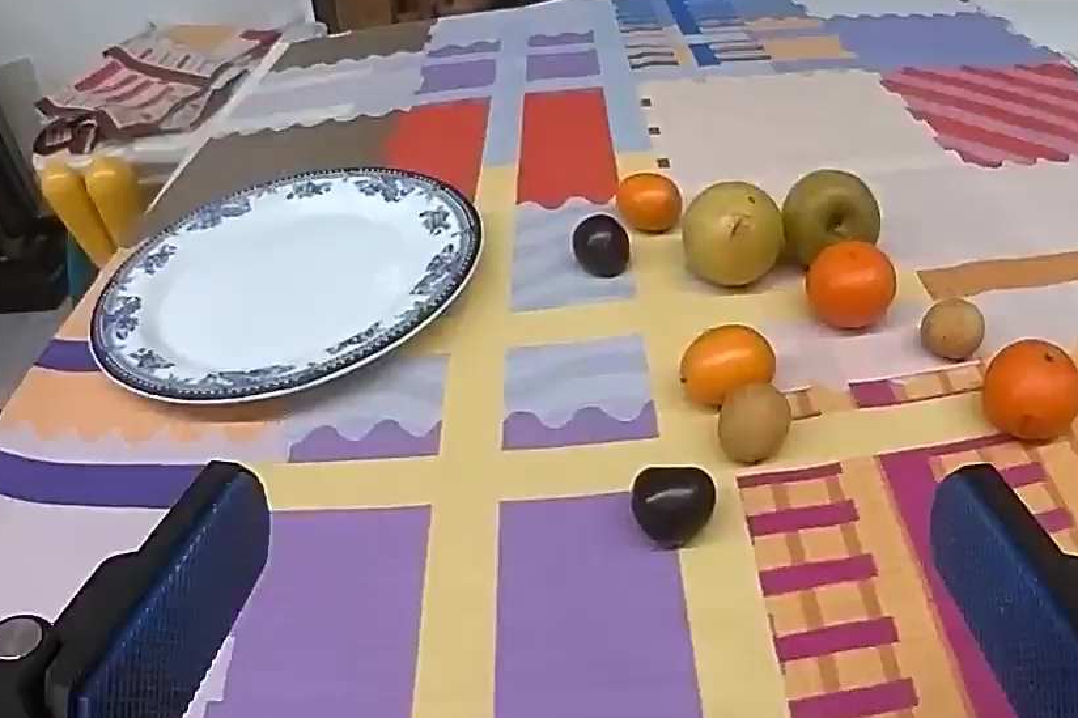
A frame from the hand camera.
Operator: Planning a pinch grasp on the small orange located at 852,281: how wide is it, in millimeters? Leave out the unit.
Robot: 40
